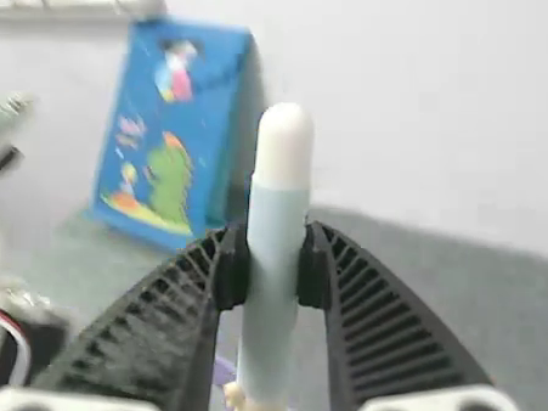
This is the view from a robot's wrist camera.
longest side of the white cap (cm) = 1.9
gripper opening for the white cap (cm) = 1.2
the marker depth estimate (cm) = 12.0
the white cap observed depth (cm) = 11.8
